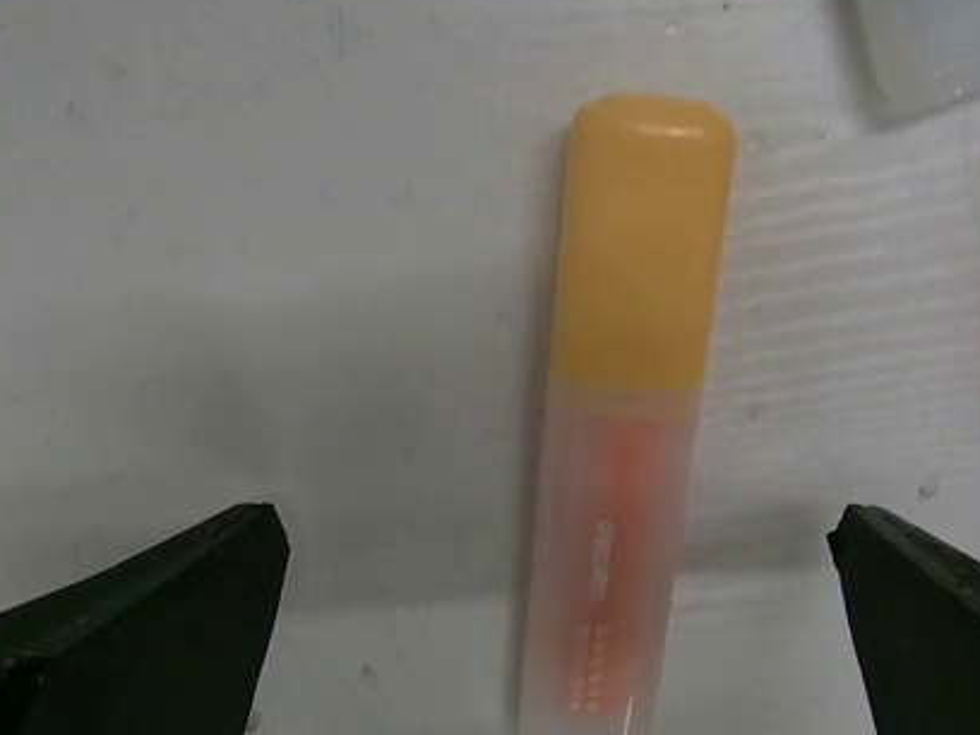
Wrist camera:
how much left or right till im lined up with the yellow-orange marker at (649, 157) right: 1.4 cm
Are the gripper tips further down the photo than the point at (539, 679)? no
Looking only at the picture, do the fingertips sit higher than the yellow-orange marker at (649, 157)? no
